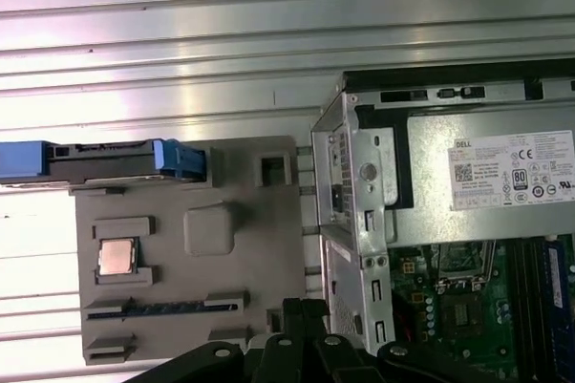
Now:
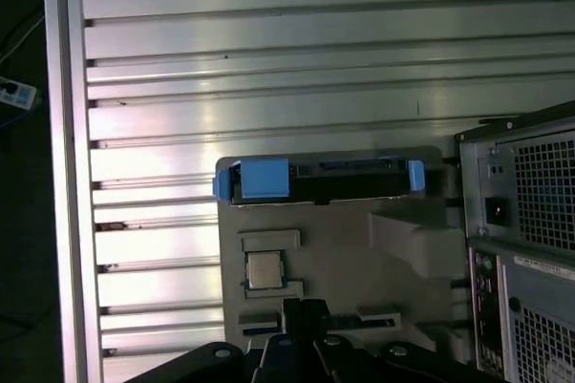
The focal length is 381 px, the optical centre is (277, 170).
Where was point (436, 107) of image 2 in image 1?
[294, 97]
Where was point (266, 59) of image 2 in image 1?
[127, 53]
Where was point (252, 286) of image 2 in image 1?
[103, 272]
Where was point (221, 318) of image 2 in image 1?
[81, 303]
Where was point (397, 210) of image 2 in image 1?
[251, 198]
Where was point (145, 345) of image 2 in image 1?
[8, 329]
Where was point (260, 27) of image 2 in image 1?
[122, 22]
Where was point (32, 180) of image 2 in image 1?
out of view
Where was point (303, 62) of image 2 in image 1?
[163, 55]
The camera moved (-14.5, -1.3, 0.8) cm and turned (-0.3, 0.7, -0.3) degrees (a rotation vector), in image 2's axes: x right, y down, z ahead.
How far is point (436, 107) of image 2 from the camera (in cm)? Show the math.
Match in image 1: (294, 97)
Lens distortion: small
Corrected for the turn = (294, 97) rotated by (0.3, -0.7, 0.3) degrees = (290, 95)
Shift in x = 290 − 436 = -146 px
Pixels from centre = 290 − 277 = 13 px
Depth = (focal length × move right − pixels from centre × move ahead) ÷ shift = (381 × (-14.5) − 13 × 0.8) ÷ (-146) = (-5524.5 − 10.4) ÷ (-146) = -5534.9 ÷ (-146) = 37.9 cm
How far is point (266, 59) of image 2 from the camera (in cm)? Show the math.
Match in image 1: (127, 53)
Lens distortion: small
Corrected for the turn = (127, 53) rotated by (0.3, -0.7, 0.3) degrees = (122, 49)
Shift in x = 122 − 266 = -144 px
Pixels from centre = 122 − 277 = -155 px
Depth = (focal length × move right − pixels from centre × move ahead) ÷ shift = (381 × (-14.5) − (-155) × 0.8) ÷ (-144) = (-5524.5 − (-124)) ÷ (-144) = -5400.5 ÷ (-144) = 37.5 cm
